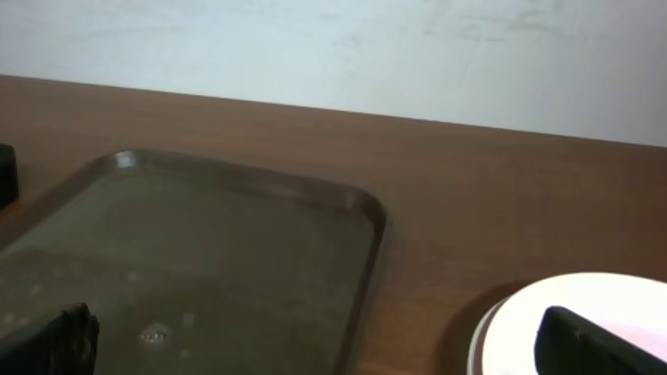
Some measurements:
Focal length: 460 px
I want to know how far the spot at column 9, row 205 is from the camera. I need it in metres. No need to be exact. Estimated at 0.41m.
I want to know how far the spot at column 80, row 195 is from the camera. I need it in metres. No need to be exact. Estimated at 0.43m.
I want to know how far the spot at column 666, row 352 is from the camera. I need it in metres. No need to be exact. Estimated at 0.31m.
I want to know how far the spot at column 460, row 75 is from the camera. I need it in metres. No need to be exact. Estimated at 0.59m.
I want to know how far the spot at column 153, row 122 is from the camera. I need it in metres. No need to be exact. Estimated at 0.57m.
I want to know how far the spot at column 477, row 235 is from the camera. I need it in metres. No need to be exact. Estimated at 0.42m.
